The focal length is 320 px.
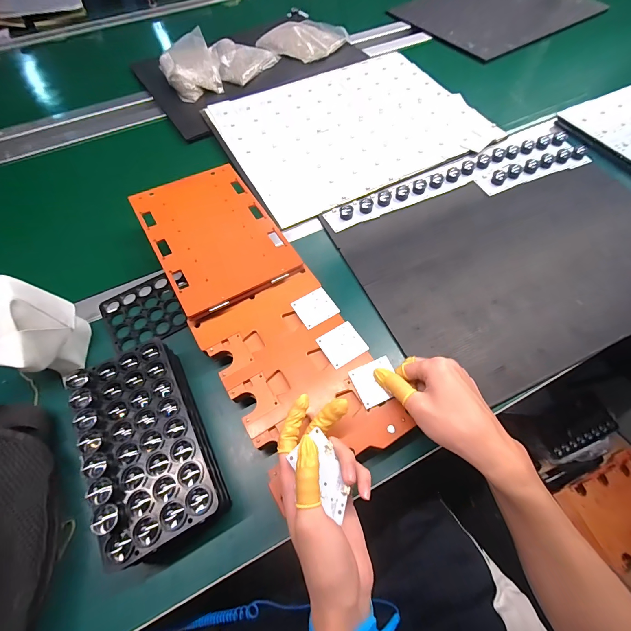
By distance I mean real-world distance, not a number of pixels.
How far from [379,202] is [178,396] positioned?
1.339 feet

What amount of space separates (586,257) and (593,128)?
313mm

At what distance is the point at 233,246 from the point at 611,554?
0.989 m

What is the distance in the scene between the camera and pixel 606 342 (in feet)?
1.294

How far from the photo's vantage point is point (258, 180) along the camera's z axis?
0.562 meters

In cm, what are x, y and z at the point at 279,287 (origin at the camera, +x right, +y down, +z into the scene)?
(-4.7, -3.7, 41.8)

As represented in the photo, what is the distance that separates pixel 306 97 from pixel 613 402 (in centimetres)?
138.9

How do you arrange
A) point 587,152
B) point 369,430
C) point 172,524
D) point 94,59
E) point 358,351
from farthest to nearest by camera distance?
1. point 94,59
2. point 587,152
3. point 358,351
4. point 369,430
5. point 172,524

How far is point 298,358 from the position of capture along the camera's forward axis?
0.377m

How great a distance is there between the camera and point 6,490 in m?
0.324

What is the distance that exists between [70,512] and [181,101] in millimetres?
749

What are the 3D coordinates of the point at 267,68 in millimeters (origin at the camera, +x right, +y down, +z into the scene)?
(-110, -566, 736)

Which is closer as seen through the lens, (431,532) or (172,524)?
(172,524)

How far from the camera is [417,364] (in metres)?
0.333

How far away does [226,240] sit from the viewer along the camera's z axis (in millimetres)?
438

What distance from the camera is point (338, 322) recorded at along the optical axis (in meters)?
0.396

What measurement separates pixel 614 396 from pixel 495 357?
1127mm

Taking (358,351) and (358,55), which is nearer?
(358,351)

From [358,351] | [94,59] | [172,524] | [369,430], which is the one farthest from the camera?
[94,59]

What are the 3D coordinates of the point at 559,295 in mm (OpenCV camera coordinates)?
(332, -27, 439)

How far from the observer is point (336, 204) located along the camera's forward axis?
21.07 inches

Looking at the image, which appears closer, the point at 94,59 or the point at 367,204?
the point at 367,204

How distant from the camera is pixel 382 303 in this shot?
44.6 cm
